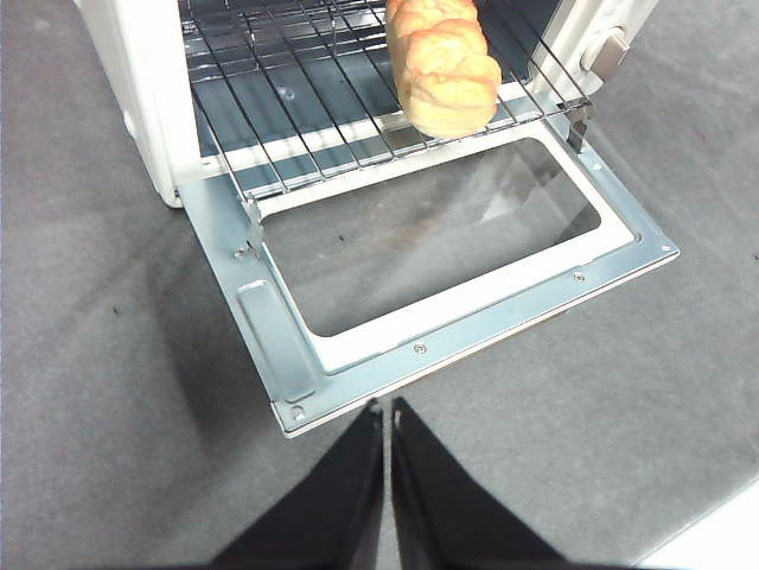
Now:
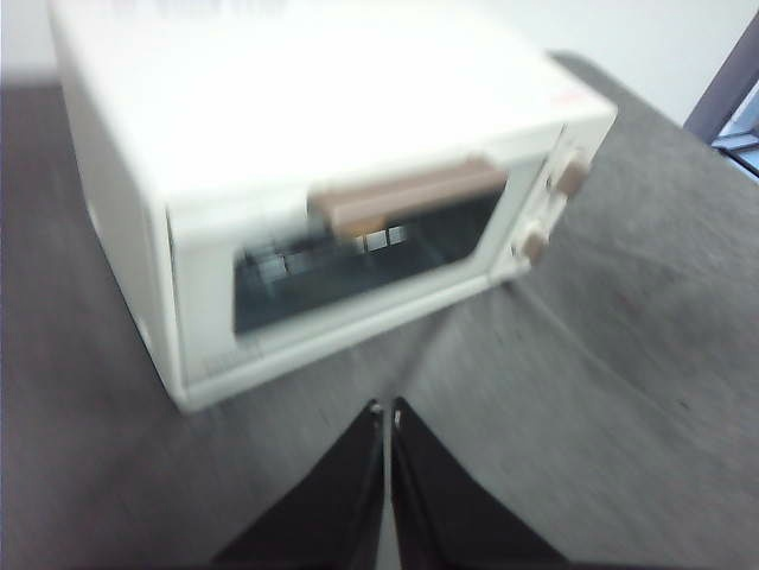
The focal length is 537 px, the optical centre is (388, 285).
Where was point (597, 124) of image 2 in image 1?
out of view
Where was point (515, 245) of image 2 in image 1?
[586, 52]
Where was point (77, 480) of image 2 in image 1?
[67, 284]
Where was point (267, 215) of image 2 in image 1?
out of view
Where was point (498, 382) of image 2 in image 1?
[545, 220]
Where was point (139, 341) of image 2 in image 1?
[134, 143]
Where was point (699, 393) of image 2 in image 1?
out of view
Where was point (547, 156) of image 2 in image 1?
out of view
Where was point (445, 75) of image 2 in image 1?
out of view
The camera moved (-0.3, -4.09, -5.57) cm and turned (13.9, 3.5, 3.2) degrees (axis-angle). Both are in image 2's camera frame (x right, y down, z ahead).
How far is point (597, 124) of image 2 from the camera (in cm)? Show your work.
Match in image 1: out of view, so can't triangulate
Depth by eye ~ 42.9 cm
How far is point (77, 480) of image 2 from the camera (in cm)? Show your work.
Match in image 1: (67, 284)
Lens distortion: small
Without the rotation = (67, 284) rotated by (-13.9, -3.5, -3.2) degrees = (13, 440)
Disparity in x = 13 - 77 = -64 px
Pixels from centre = 13 - 388 = -375 px
Depth = (focal length * move right - pixels from centre * move ahead) / disparity = (537 * (-0.3) - (-375) * (-5.57)) / (-64) = (-161.1 - 2088.75) / (-64) = -2249.85 / (-64) = 35.2 cm
